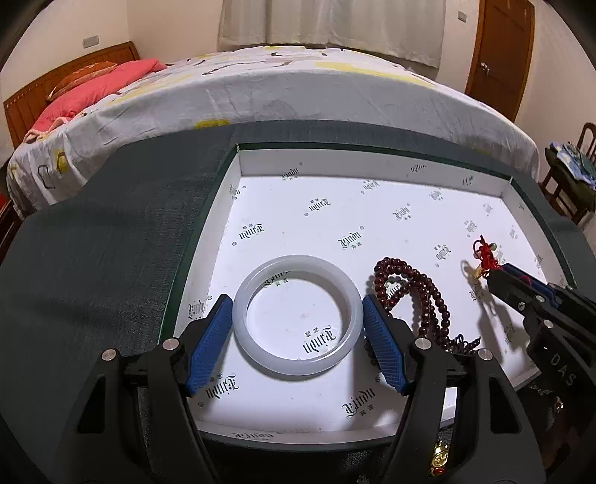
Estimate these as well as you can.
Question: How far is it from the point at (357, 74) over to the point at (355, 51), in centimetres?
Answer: Approx. 137.8 cm

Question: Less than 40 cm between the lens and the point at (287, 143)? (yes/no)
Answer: Yes

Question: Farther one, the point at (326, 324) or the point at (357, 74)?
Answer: The point at (357, 74)

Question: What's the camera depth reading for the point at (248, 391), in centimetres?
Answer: Approx. 9.8 cm

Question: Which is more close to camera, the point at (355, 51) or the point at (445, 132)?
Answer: The point at (445, 132)

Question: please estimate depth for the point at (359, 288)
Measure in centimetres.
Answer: Approx. 13.8 cm

